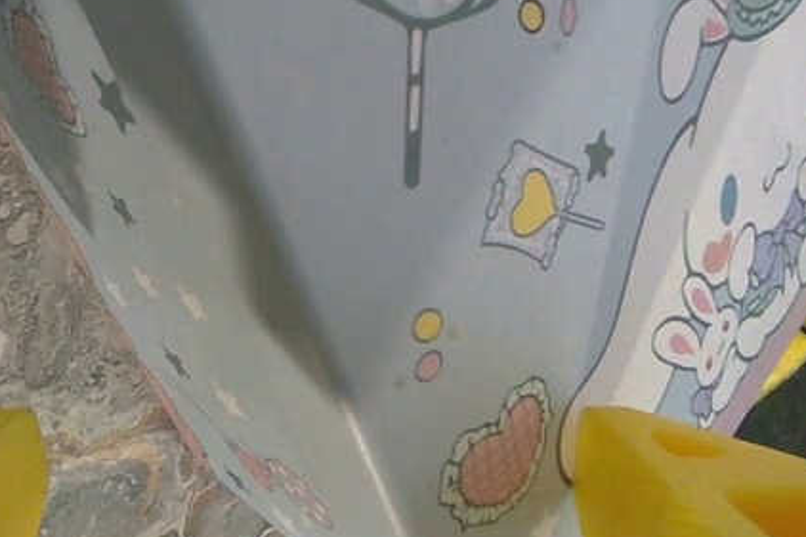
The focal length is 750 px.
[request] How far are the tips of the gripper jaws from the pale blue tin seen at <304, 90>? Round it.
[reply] 6 centimetres from the fingertips.
